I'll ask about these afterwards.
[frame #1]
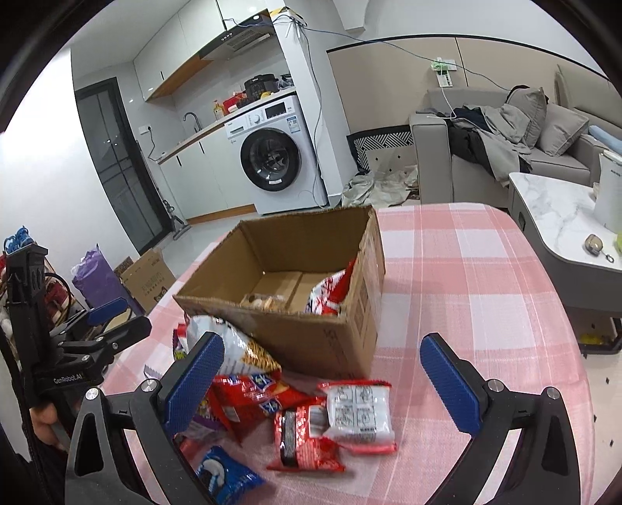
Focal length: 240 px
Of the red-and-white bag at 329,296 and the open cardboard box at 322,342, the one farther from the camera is the red-and-white bag.
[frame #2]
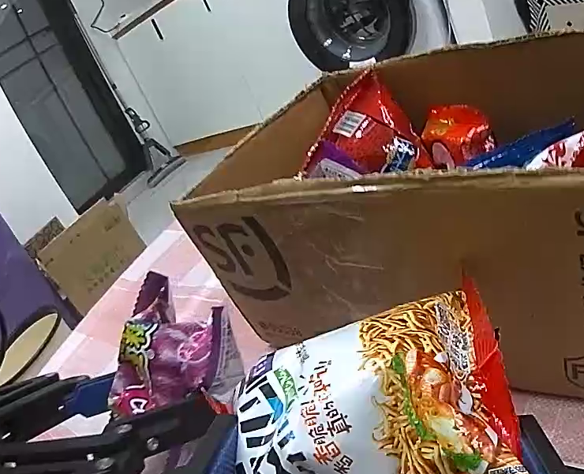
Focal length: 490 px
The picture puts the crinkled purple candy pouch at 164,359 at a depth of 22.1 cm.
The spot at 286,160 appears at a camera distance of 30.1 cm.
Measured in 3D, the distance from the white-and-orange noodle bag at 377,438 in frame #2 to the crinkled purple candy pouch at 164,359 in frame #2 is 15.0 cm.
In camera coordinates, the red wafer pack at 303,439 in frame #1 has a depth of 15.7 cm.
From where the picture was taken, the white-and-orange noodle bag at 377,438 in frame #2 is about 9.4 cm away.
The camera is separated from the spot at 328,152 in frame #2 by 28.4 cm.
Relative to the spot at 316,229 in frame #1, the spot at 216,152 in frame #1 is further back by 168.3 cm.
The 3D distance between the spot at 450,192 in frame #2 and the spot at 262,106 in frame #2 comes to 255.1 cm.
